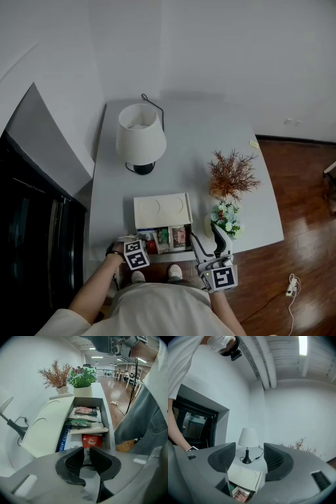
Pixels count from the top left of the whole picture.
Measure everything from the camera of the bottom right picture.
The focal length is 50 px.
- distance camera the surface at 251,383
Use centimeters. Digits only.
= 140.5
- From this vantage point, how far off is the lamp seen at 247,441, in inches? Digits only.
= 16.1
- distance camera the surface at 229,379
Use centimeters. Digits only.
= 61.4
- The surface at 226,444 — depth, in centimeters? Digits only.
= 8.1
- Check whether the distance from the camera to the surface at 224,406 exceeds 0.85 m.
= No.
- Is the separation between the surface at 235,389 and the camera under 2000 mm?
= Yes.
